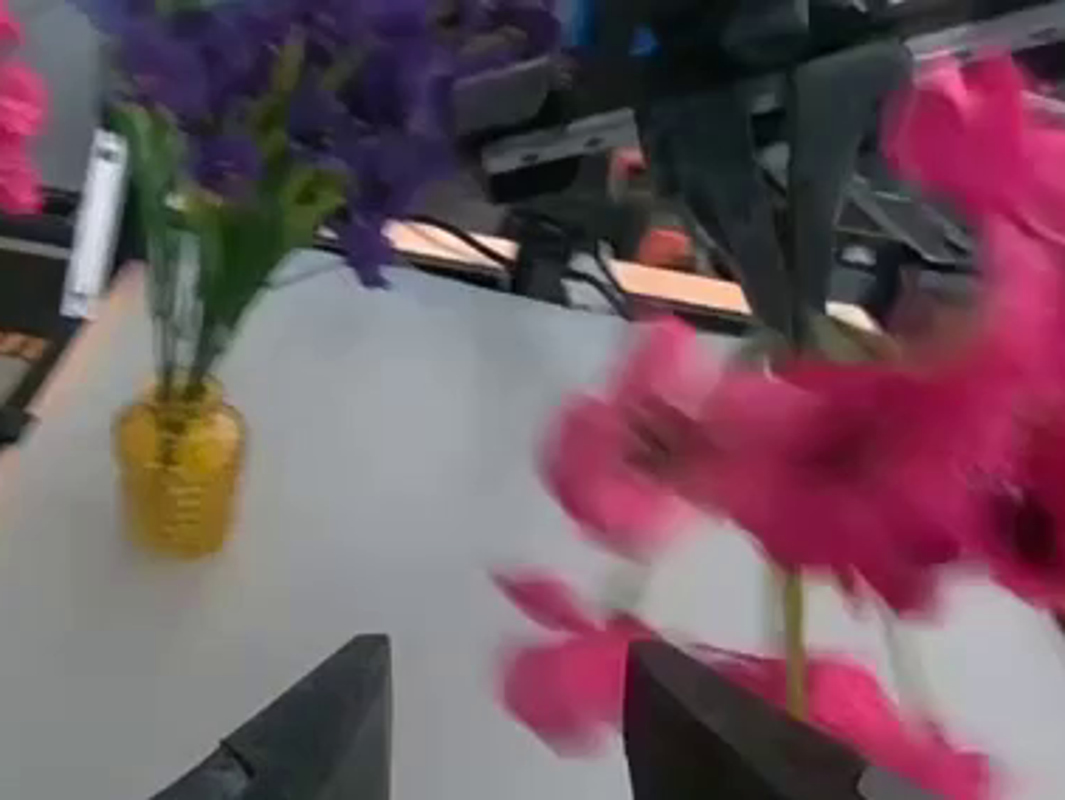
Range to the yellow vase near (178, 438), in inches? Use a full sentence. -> The estimated depth of the yellow vase near (178, 438) from the camera is 19.6 inches.
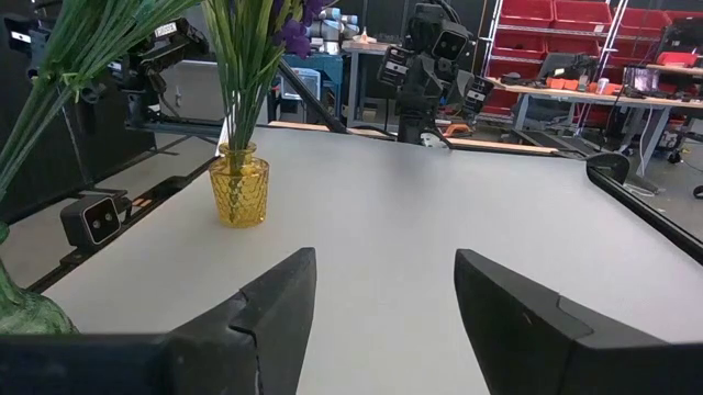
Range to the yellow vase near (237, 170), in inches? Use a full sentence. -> The estimated depth of the yellow vase near (237, 170) from the camera is 17.1 inches.
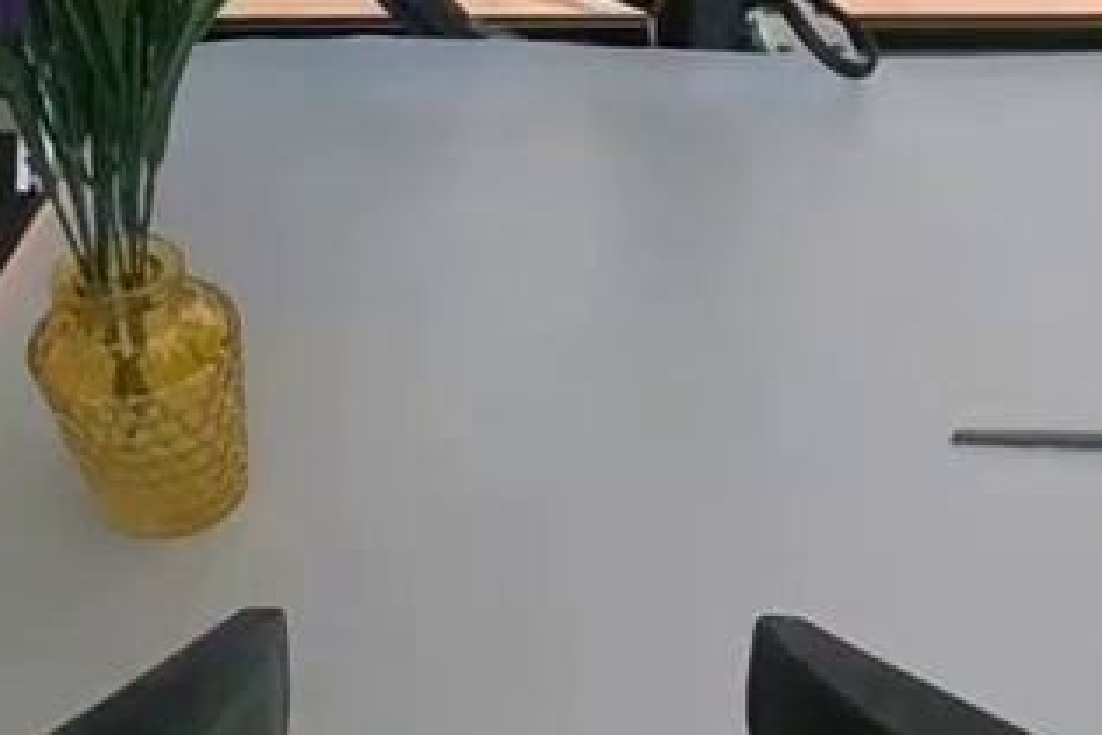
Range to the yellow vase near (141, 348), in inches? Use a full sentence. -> The estimated depth of the yellow vase near (141, 348) from the camera is 15.1 inches.
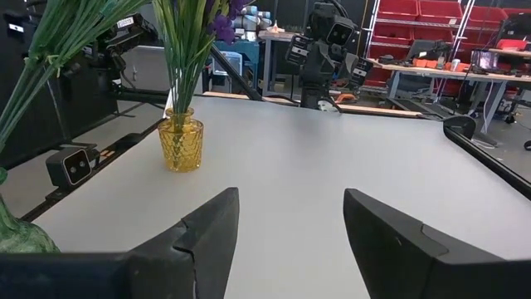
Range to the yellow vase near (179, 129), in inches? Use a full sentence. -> The estimated depth of the yellow vase near (179, 129) from the camera is 17.1 inches.
